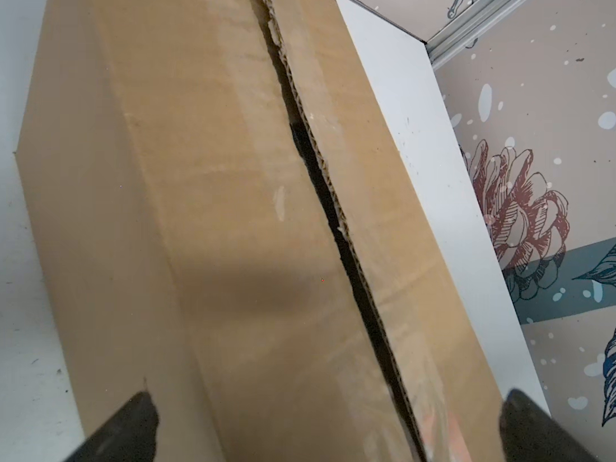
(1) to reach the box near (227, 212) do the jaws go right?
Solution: Nope
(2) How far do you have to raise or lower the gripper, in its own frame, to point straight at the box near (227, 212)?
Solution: 0.029 m up
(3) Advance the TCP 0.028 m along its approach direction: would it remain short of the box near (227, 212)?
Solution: Yep
